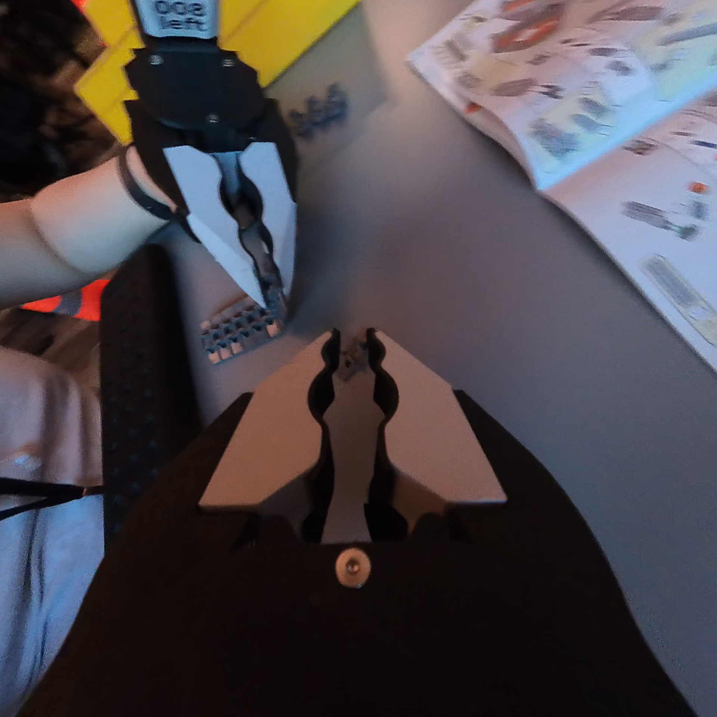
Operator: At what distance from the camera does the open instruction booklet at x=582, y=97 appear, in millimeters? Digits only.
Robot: 158
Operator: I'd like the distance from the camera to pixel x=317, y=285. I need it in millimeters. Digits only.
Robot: 227
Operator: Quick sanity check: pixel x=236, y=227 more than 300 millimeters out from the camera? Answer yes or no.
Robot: No.
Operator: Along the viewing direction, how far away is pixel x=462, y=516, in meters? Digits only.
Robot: 0.062
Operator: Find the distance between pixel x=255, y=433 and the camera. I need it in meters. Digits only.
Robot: 0.080
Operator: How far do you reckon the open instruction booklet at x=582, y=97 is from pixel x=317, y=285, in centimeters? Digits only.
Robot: 18.3
